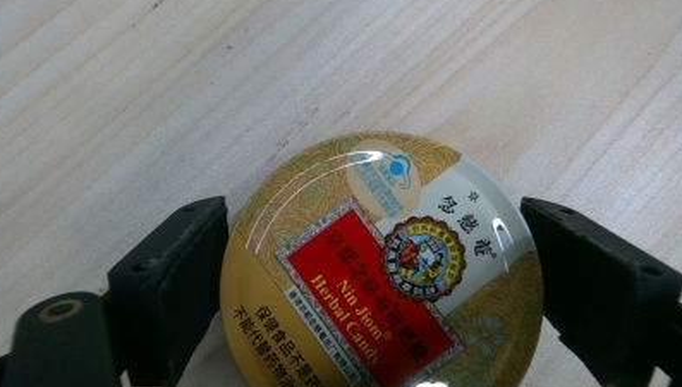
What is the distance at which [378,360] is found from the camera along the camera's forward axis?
0.079m

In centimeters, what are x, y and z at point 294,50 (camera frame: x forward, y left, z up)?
(11.0, 1.4, 4.2)

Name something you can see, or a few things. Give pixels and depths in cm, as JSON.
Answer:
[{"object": "candy tin", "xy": [382, 272], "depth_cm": 8.0}]

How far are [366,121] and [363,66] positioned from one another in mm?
17

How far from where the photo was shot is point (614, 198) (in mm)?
105

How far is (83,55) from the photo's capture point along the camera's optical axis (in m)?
0.110

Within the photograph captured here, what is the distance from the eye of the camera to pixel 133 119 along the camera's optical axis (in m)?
0.108

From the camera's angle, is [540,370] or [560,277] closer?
[560,277]

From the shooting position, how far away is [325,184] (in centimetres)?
8.2

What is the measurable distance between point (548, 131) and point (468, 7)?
0.143 feet

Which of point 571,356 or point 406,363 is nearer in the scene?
point 406,363

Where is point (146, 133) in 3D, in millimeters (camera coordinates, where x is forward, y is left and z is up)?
(108, 57, 18)

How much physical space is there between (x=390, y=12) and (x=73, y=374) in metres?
0.111

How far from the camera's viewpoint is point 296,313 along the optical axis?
8.0 centimetres

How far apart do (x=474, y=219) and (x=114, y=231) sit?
97 mm

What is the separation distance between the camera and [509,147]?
107 mm

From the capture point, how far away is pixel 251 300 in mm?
80
